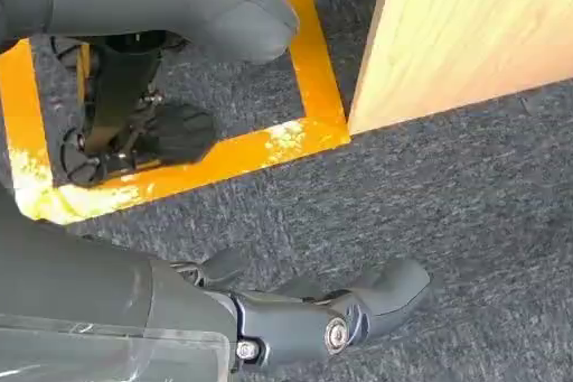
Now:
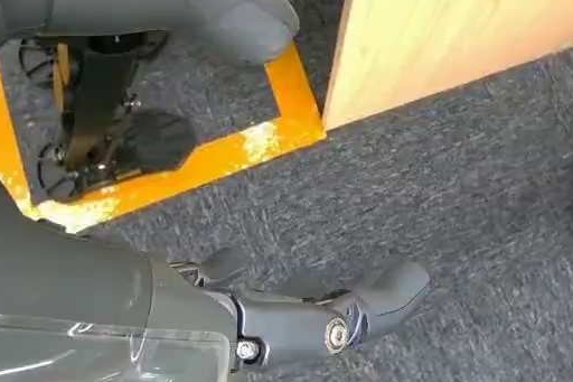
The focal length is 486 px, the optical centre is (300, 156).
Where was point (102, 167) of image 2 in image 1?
[122, 156]
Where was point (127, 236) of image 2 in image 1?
[142, 226]
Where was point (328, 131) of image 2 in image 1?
[353, 136]
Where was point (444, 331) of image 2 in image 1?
[455, 351]
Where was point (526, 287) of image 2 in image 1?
[546, 315]
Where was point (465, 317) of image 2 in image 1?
[478, 340]
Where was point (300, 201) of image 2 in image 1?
[318, 205]
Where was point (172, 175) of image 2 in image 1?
[192, 168]
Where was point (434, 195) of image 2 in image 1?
[457, 211]
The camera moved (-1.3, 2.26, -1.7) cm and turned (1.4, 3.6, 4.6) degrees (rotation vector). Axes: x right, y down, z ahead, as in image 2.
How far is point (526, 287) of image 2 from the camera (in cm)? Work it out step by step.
Same point in image 1: (546, 315)
Lens distortion: small
Without the rotation = (546, 315) rotated by (-1.4, -3.6, -4.6) degrees = (523, 305)
Disparity in y = 305 - 287 = 18 px
Pixels from centre = 305 - 156 = 149 px
Depth = (focal length · move down - pixels from centre · move ahead) / disparity = (486 · 2.26 - 149 · (-1.7)) / 18 = (1098.36 - (-253.3)) / 18 = 1351.66 / 18 = 75.1 cm
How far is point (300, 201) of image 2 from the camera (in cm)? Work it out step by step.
Same point in image 1: (318, 205)
Lens distortion: small
Without the rotation = (318, 205) rotated by (-1.4, -3.6, -4.6) degrees = (292, 217)
Disparity in y = 217 - 201 = 16 px
Pixels from centre = 217 - 156 = 61 px
Depth = (focal length · move down - pixels from centre · move ahead) / disparity = (486 · 2.26 - 61 · (-1.7)) / 16 = (1098.36 - (-103.7)) / 16 = 1202.06 / 16 = 75.1 cm
